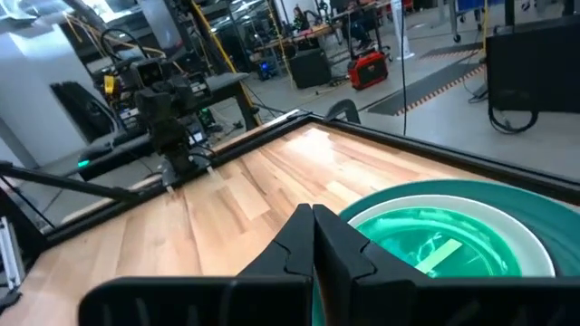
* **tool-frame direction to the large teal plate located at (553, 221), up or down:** down
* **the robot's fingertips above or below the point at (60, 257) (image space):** above
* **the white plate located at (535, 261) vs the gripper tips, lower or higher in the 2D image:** lower
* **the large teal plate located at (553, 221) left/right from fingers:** right 9 inches
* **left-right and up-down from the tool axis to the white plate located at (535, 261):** right 7 inches, down 4 inches
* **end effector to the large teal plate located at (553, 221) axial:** 5 inches
